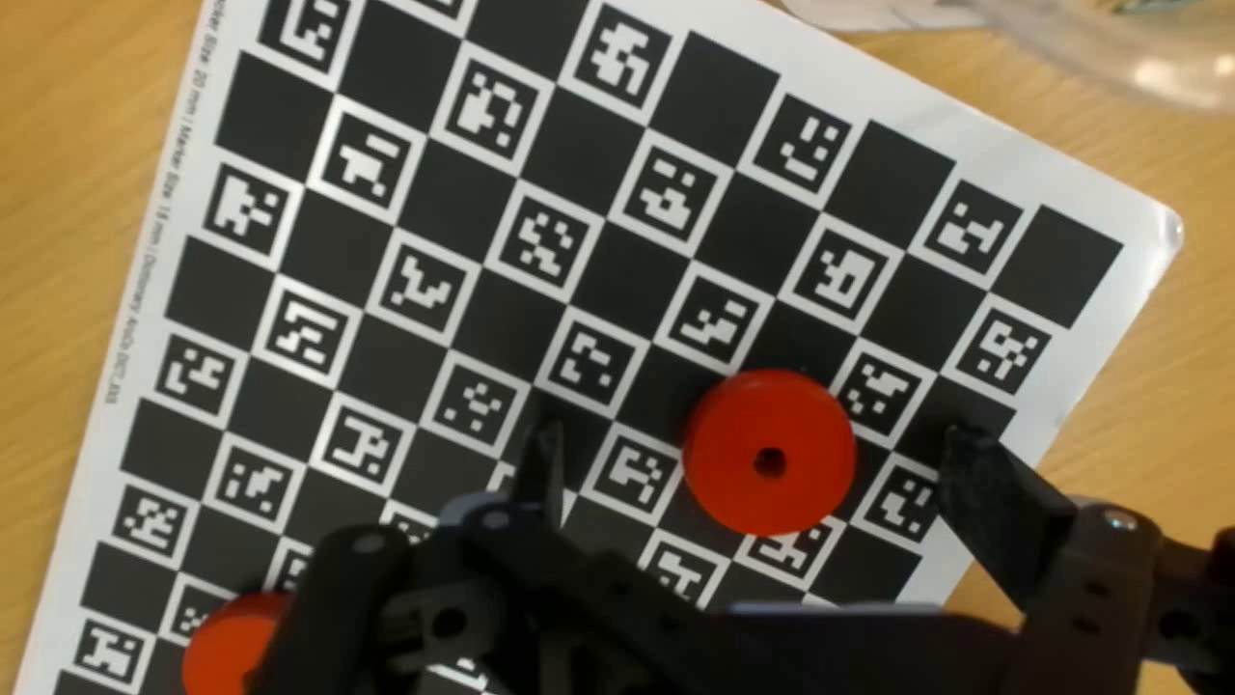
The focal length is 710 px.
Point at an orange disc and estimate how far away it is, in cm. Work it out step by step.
Pixel: (769, 497)
Endpoints: (682, 454), (856, 454)
Size in pixels = 856 - 682 = 174 px
Real size ≈ 3.7 cm
Depth = focal length * real size / size in pixels = 710 * 3.7 / 174 = 15.1 cm
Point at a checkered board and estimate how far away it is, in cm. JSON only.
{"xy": [1147, 227], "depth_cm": 14.6}
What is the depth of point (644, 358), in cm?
15.5
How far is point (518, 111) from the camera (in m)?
0.143
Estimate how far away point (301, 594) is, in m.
0.096
